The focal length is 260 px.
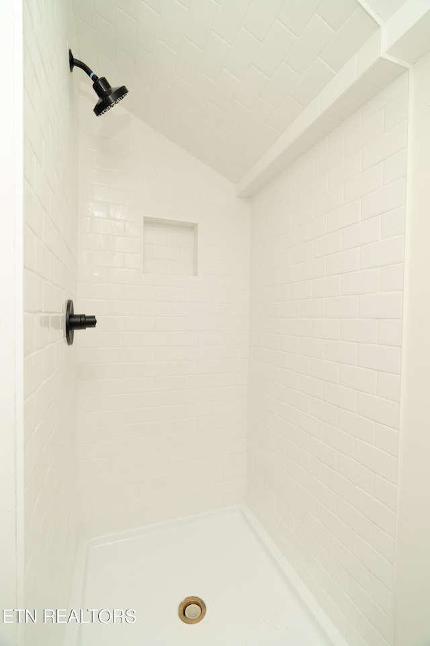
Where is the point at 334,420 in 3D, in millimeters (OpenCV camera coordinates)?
(520, 426, 1152)

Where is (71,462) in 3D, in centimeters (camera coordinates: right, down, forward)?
(-72, 70, 132)

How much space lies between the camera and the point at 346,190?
43.4 inches

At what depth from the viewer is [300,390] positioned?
1371mm

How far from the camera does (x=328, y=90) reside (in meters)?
1.04

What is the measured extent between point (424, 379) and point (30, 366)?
1.07 meters

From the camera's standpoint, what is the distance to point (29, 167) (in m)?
0.55

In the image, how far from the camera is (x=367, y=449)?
1001 millimetres

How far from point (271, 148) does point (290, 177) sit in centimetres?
18

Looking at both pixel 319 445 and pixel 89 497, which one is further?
pixel 89 497

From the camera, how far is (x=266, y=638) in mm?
1102

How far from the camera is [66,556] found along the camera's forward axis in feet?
3.72

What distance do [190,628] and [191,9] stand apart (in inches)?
99.3

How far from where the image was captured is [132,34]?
1.18 m

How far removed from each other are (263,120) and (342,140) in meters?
0.43

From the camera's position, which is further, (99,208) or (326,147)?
(99,208)

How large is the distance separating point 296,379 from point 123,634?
4.39ft

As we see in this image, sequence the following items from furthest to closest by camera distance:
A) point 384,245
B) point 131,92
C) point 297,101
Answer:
point 131,92 > point 297,101 > point 384,245

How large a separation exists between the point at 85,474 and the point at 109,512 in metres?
0.28

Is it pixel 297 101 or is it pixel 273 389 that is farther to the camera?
pixel 273 389

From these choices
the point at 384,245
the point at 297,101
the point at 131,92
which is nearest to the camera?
the point at 384,245

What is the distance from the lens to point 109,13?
113 cm

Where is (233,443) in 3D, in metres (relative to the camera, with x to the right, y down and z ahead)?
(0.13, 0.85, 1.87)
